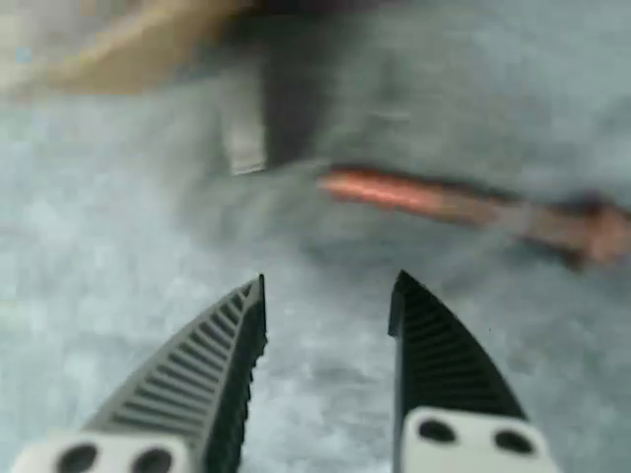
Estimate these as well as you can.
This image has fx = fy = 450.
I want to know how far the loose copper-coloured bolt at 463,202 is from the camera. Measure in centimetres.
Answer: 12
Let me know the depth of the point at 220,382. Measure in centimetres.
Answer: 9
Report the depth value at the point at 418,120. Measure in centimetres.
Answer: 12
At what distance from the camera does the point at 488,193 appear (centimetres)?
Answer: 12
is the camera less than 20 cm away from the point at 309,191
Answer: Yes.
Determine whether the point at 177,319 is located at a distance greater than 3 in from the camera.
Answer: Yes.
